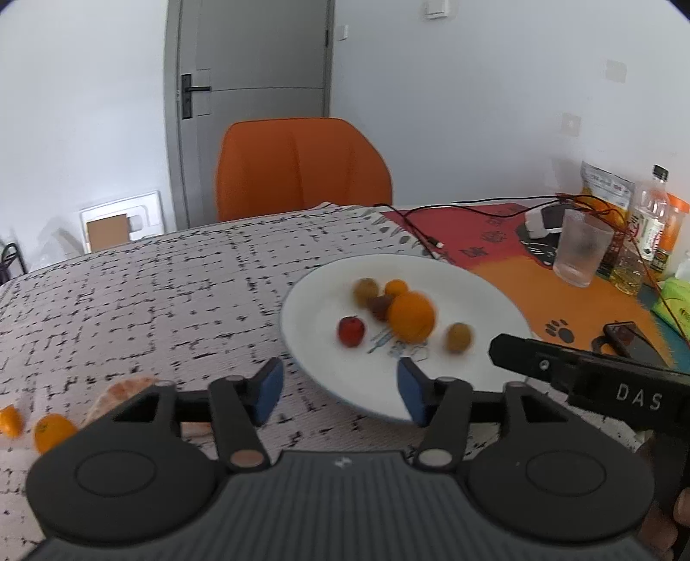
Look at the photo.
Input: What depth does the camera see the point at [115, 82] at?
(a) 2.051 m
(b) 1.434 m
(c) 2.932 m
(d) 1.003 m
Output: d
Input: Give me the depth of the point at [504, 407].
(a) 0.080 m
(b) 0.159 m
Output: a
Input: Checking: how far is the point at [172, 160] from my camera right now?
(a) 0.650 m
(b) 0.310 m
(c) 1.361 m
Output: c
